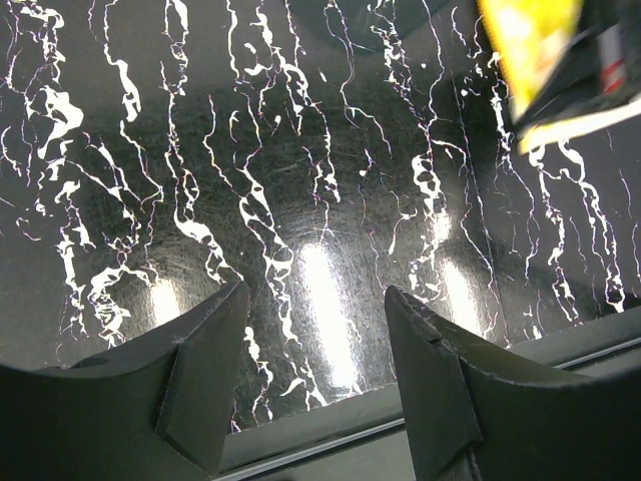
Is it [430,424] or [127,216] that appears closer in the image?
[430,424]

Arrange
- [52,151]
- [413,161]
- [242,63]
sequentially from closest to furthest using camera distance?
[52,151] < [242,63] < [413,161]

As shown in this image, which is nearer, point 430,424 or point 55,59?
point 430,424

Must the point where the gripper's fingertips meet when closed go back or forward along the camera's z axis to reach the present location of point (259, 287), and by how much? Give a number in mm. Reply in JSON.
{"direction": "forward", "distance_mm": 189}

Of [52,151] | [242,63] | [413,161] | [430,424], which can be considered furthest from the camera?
[413,161]

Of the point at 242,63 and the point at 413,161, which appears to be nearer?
the point at 242,63

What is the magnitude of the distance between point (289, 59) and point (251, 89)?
0.150ft

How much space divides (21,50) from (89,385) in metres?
0.38

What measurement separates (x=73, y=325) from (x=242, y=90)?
0.24m

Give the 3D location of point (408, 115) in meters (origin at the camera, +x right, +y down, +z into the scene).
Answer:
(0.082, -0.123, 0.373)

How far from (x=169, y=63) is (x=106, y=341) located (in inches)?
9.34

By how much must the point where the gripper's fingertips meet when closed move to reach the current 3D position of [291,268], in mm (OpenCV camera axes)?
(-25, 2, 195)

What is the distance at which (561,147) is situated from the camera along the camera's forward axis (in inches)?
15.99

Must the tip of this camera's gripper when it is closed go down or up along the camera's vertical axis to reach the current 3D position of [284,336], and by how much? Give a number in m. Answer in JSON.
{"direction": "down", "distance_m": 0.061}

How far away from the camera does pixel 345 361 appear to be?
0.35 meters

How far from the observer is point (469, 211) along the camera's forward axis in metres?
0.38

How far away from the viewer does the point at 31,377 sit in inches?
1.68

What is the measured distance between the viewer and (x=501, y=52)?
15.22 inches

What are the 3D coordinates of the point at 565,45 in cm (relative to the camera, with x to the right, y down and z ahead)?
(20.4, -16.6, 32.4)

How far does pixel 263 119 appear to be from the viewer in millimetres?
345

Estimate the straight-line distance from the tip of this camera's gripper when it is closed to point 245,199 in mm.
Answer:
208

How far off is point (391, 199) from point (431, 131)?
0.262 ft

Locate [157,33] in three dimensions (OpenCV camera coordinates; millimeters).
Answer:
(-141, -180, 331)

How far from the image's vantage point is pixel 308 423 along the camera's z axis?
34.3 cm

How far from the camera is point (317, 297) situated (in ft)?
1.14

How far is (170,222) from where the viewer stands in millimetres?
326
